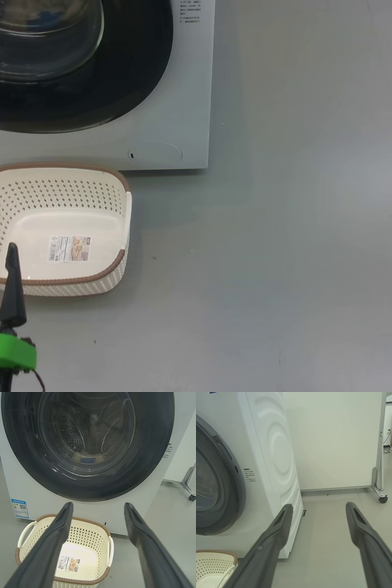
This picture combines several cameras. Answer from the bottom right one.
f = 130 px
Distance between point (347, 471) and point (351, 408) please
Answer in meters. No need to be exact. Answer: About 0.43 meters.
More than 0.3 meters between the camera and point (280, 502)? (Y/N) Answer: Y
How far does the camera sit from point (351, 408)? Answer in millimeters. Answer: Depth: 826 millimeters.
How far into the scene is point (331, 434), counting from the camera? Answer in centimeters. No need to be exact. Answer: Its depth is about 92 centimeters.
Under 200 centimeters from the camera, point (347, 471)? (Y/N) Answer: Y
